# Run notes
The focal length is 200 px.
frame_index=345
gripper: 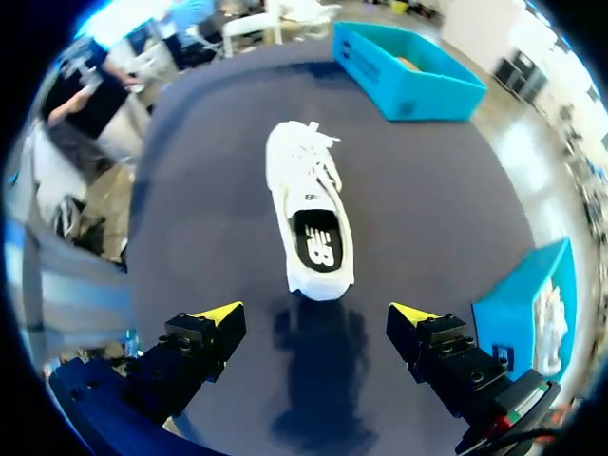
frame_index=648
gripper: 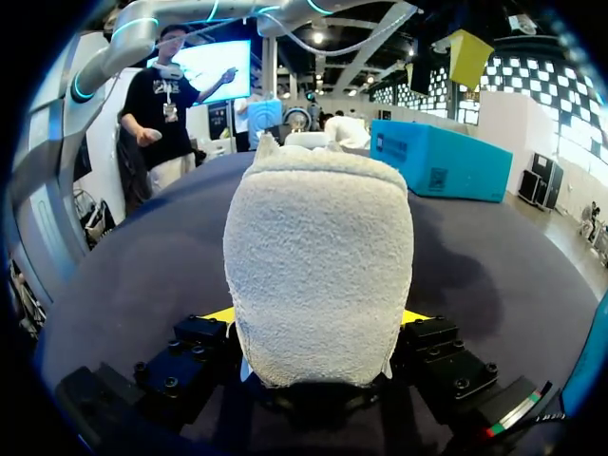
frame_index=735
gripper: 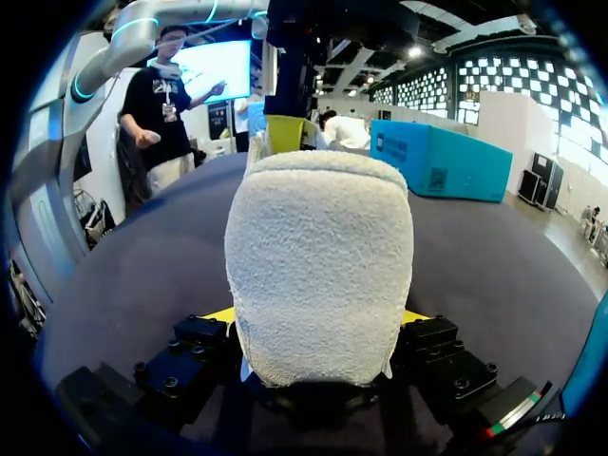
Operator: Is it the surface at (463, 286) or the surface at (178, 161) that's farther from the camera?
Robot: The surface at (178, 161).
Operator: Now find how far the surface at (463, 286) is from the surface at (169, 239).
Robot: 36.5 centimetres.
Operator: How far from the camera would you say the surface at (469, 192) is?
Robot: 34.3 centimetres.
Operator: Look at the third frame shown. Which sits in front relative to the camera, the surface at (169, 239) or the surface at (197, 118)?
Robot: The surface at (169, 239).
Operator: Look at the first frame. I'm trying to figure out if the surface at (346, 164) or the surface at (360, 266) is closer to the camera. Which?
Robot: The surface at (360, 266).
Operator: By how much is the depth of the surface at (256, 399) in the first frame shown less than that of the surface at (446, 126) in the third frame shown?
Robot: 433.0 centimetres.
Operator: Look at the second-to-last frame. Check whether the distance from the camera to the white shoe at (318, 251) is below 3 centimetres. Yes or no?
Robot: No.
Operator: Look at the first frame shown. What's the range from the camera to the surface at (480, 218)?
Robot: 31.3 centimetres.
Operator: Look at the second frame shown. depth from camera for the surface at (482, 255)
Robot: 19.5 centimetres.
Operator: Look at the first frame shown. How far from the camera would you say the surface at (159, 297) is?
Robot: 26.8 centimetres.
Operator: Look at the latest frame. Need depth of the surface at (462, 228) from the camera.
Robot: 25.1 centimetres.
